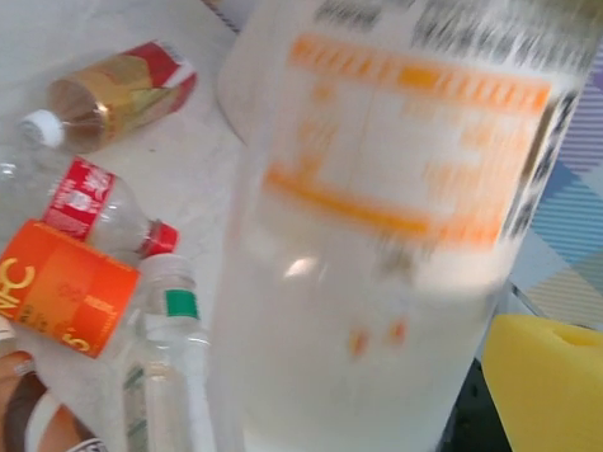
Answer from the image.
Prompt: When handing tools across in bottom-to-top image order, which of the orange NFC-label bottle at [50, 285] or the brown bottle at [24, 422] passes over first?
Response: The brown bottle.

Prompt: If the image is read out row by row starting from the top, is the brown bottle at [24, 422] reached after the orange NFC-label bottle at [50, 285]?
Response: Yes.

